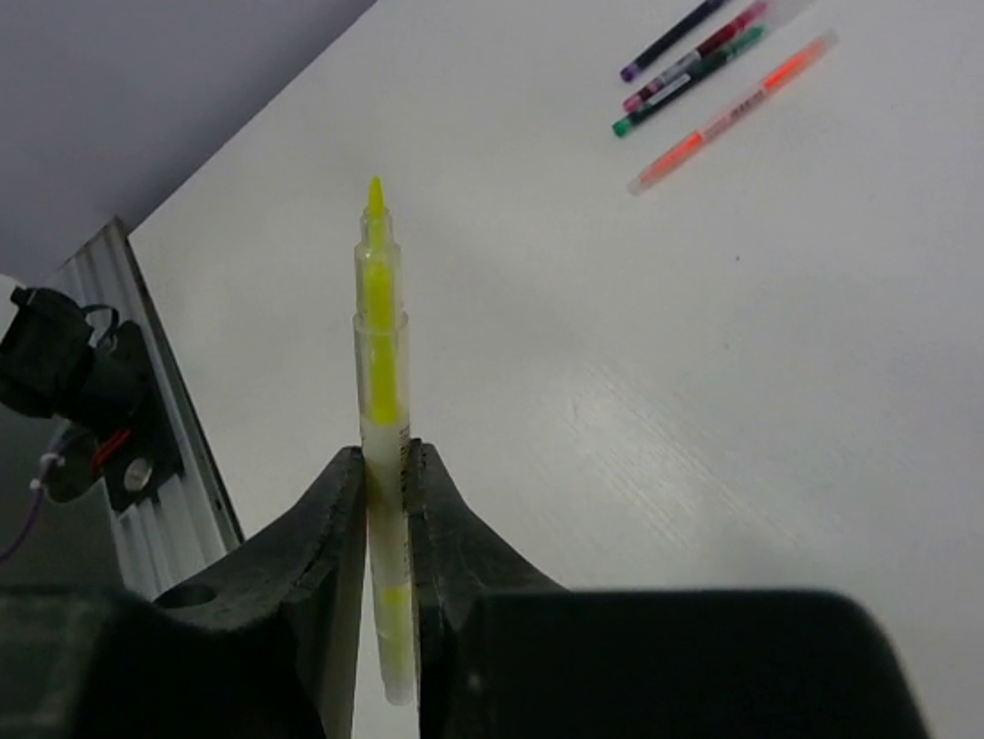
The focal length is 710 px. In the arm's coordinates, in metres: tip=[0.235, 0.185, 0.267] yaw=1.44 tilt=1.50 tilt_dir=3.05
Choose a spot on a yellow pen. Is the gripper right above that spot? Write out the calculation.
Yellow pen: at (381, 321)
Going straight down, the gripper lands at: (642, 678)
Gap right in the image ≈ 0.016 m, after correcting for the viewing angle (in raw pixels, the point is left of the landing spot)
Gap up in the image ≈ 0.007 m
Image right, in the arm's axes = (cos(yaw), sin(yaw)) = (cos(1.44), sin(1.44)) = (0.130, 0.991)
Image up, in the arm's axes = (-sin(yaw), cos(yaw)) = (-0.991, 0.130)
Move = gap right * image right + gap up * image up = 0.016 * (0.130, 0.991) + 0.007 * (-0.991, 0.130) = (-0.005, 0.017) m
New position = tip + move = (0.235, 0.185) + (-0.005, 0.017) = (0.230, 0.202) m
Length of the move = sqrt((-0.005)^2 + 0.017^2) = 0.018 m
Lined up (within 0.02 m)? 0.018 < 0.02, so yes
